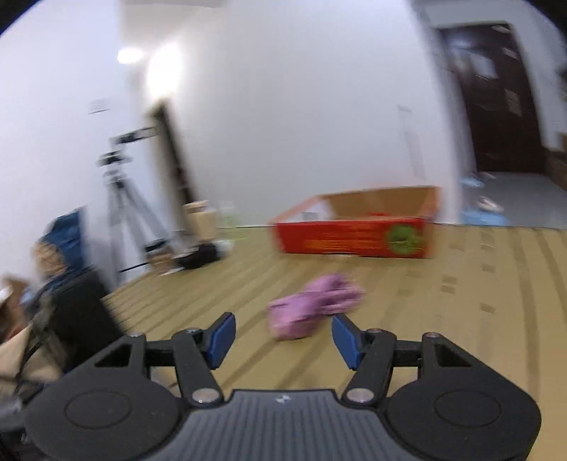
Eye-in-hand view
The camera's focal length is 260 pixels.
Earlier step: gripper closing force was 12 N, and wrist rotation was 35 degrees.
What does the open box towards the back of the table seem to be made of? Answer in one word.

Cardboard

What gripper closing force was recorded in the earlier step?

12 N

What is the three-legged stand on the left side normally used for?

It is normally used to hold a camera or similar device steady.

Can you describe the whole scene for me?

A black two-fingered gripper reaches over a light brown table with a crumpled pinkish-purple item in front of it. Farther back on the table is an open red and orange box, with a tripod and some clutter off to the left. Behind them are white walls and a dark door on the right.

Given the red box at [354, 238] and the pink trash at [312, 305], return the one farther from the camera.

the red box

